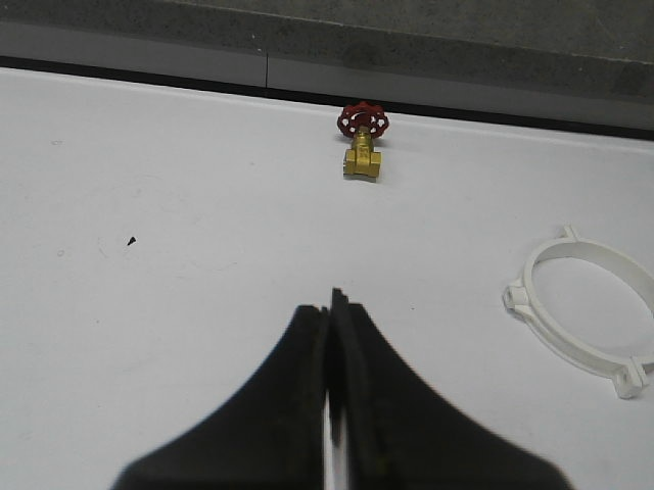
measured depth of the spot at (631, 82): 52.1cm.
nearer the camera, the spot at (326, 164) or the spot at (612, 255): The spot at (612, 255).
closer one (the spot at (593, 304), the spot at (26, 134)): The spot at (593, 304).
